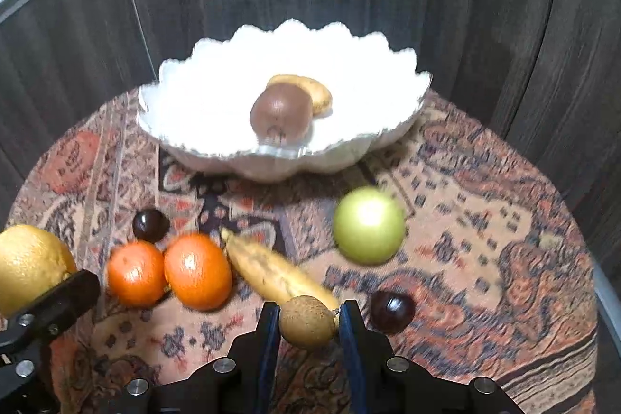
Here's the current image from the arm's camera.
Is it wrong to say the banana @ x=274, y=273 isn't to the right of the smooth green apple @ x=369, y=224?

No.

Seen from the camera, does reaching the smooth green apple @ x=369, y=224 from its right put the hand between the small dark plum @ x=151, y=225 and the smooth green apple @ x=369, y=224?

No.

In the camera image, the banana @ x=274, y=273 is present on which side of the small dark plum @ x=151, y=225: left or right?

Right.

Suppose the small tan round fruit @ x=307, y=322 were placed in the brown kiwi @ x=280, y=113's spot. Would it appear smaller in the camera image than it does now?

Yes.

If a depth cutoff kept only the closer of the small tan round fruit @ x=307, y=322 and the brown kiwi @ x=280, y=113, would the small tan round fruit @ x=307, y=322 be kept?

Yes.

